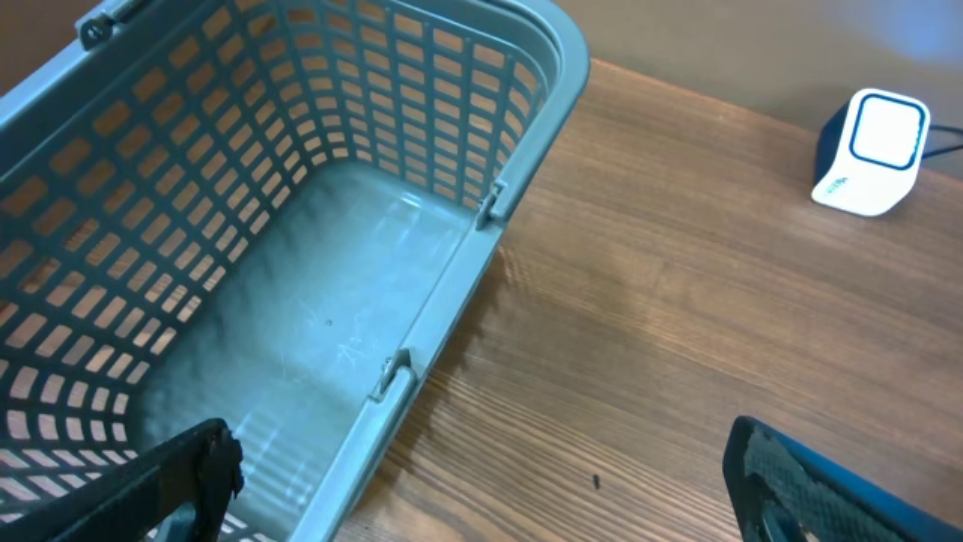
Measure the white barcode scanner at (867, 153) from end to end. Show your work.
Actual size ~ 14.4 cm
Edges: (853, 213), (884, 90)
Size in the image = sqrt((884 - 853)**2 + (213 - 90)**2) = 127 px
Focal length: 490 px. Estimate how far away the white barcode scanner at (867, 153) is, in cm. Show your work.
Distance = focal length * actual size / size in the image = 490 * 14.4 / 127 = 55.6 cm
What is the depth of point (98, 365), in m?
0.394
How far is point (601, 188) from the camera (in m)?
0.606
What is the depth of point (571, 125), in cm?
64.9
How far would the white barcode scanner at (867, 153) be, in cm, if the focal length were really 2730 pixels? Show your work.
Distance = focal length * actual size / size in the image = 2730 * 14.4 / 127 = 309.5 cm
